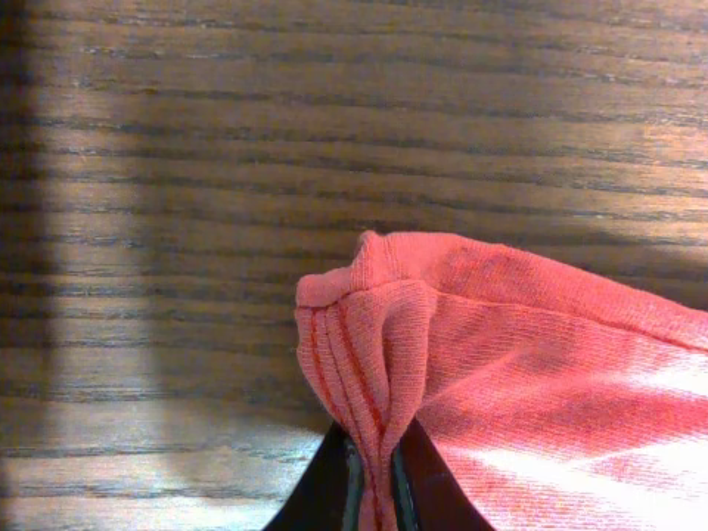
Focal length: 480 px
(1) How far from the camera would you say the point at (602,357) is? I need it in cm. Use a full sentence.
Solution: From the viewpoint of this photo, the point at (602,357) is 9.3 centimeters away.
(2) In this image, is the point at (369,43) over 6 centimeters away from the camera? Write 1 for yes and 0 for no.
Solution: 1
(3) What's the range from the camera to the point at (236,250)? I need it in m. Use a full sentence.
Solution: In this image, the depth of the point at (236,250) is roughly 0.093 meters.
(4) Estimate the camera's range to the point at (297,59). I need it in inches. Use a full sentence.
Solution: Seen from the camera, the point at (297,59) lies at a depth of 3.5 inches.
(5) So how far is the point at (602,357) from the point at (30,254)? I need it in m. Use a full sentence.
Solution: The estimated distance from the point at (30,254) to the point at (602,357) is 0.112 meters.
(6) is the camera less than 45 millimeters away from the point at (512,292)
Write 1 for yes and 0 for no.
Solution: 0
